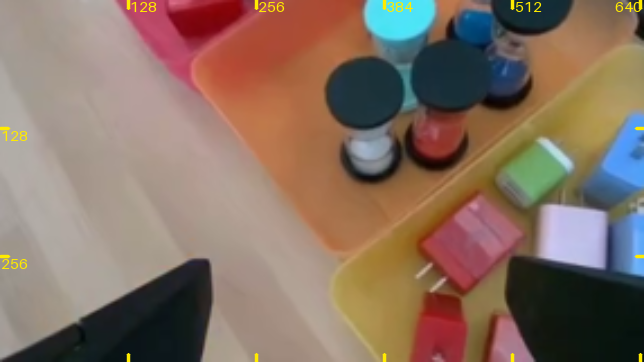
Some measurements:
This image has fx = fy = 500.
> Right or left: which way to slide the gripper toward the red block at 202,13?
left
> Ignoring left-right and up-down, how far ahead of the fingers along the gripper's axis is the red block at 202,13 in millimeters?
353 mm
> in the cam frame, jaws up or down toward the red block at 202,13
up
